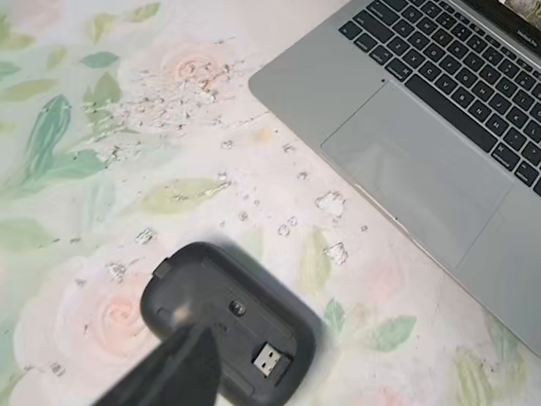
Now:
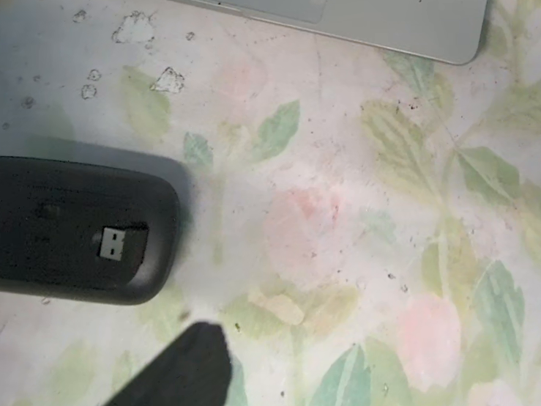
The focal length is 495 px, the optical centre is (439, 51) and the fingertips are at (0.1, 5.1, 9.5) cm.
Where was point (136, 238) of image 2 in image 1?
[282, 364]
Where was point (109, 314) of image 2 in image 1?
out of view
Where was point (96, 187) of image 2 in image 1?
[274, 309]
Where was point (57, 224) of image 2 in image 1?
[236, 321]
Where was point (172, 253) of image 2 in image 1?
[293, 391]
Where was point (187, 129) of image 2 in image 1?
[334, 295]
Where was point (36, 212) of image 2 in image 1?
[229, 304]
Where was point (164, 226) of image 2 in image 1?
[301, 366]
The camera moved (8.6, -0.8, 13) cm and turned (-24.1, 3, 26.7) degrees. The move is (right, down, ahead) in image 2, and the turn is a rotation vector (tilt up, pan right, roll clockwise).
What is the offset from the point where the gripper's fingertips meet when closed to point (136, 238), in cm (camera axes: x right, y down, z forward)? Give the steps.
In image 1: (282, 364)
Lens distortion: small
With the camera's turn undone = (282, 364) rotated by (24.1, -3, -26.7) degrees = (373, 165)
Shift in x = 373 - 136 = 237 px
Pixels from centre = 373 - 439 = -66 px
Depth = (focal length * move right - pixels from centre * move ahead) / shift = (495 * 8.6 - (-66) * 13) / 237 = (4257 - (-858)) / 237 = 5115 / 237 = 21.6 cm
Right of the camera ~ -13.3 cm
Down from the camera ~ 7.6 cm
From the fingertips = (right, down, depth) - fingertips = (-13.3, 7.6, 21.6) - (0.1, 5.1, 9.5) = (-13.4, 2.5, 12.1) cm
Between the fingers? no
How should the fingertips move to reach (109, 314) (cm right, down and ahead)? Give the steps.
In image 1: out of view, so can't triangulate
Estimated depth ~ 24.2 cm
Right of the camera ~ -16.2 cm
Down from the camera ~ 12.0 cm
From the fingertips = (right, down, depth) - fingertips = (-16.2, 12.0, 24.2) - (0.1, 5.1, 9.5) = (-16.3, 6.9, 14.7) cm
Between the fingers? no
